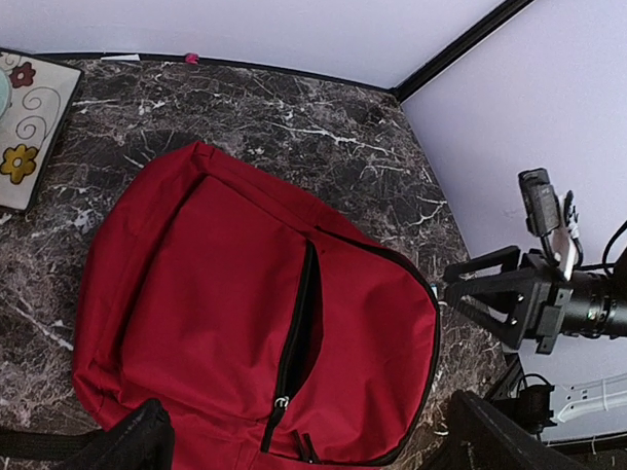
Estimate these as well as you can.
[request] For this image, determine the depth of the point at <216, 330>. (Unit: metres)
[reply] 0.305
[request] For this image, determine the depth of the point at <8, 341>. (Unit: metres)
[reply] 0.231
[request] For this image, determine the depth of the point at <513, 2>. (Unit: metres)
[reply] 0.579
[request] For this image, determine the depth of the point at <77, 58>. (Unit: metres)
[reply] 0.368
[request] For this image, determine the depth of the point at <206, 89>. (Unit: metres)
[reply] 0.477
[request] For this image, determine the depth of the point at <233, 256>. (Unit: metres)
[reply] 0.350
